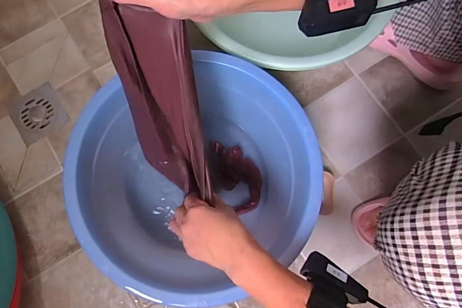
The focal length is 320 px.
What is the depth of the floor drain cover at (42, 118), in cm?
64.1
